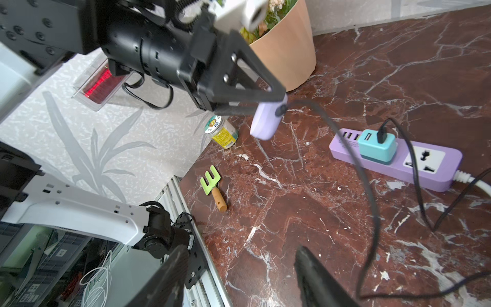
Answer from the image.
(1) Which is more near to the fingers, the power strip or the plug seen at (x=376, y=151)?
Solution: The plug.
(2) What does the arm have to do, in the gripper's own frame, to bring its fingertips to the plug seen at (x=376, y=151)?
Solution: Right 198 mm, down 22 mm, forward 167 mm.
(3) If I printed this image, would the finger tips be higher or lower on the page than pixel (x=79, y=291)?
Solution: Higher.
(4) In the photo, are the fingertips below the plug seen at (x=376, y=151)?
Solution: Yes.
